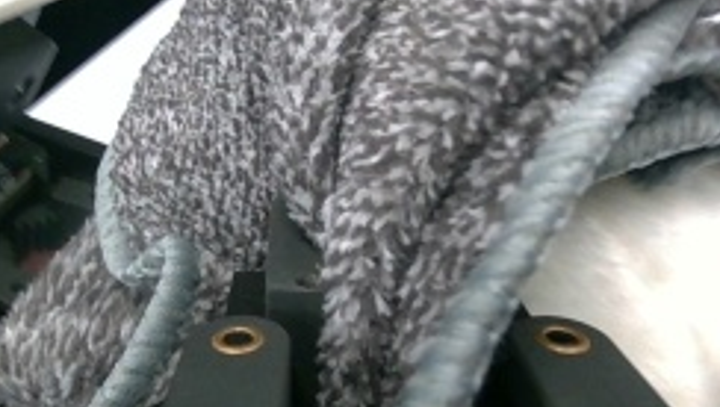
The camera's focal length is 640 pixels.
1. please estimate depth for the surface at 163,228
Its depth is about 10.6 cm.
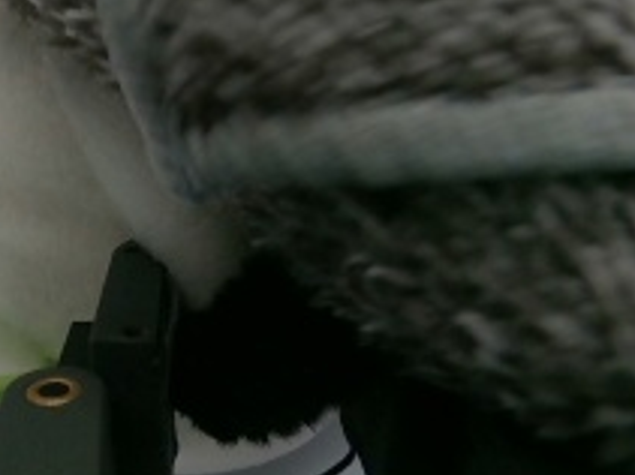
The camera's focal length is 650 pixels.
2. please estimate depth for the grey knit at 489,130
Its depth is about 7.5 cm.
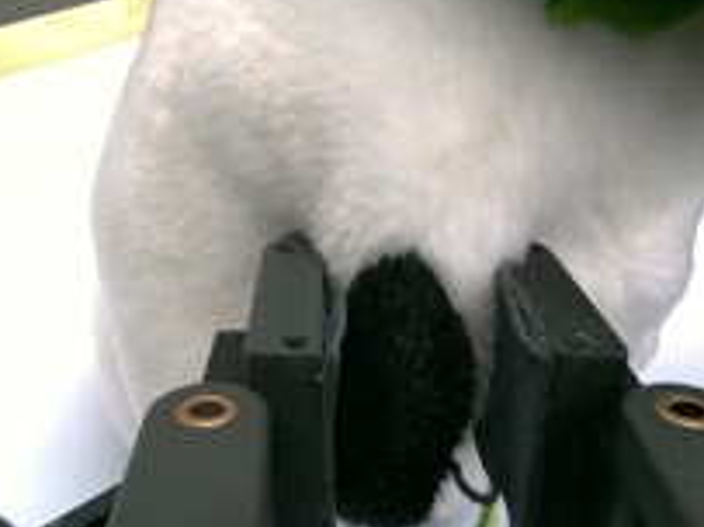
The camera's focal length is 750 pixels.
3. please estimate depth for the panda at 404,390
Its depth is about 9.3 cm.
